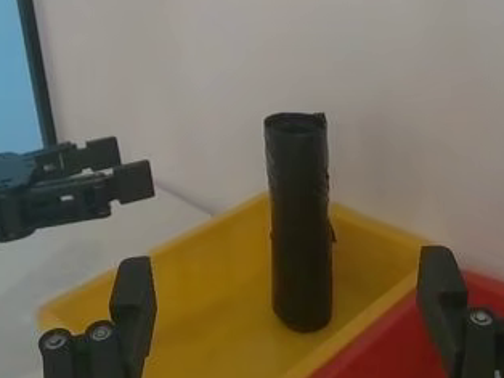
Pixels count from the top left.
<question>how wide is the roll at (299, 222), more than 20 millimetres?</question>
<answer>yes</answer>
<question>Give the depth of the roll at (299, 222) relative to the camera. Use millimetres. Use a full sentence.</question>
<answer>From the viewpoint of this photo, the roll at (299, 222) is 438 millimetres away.</answer>
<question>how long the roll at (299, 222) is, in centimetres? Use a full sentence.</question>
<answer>From one end to the other, the roll at (299, 222) is roughly 16.2 centimetres.</answer>
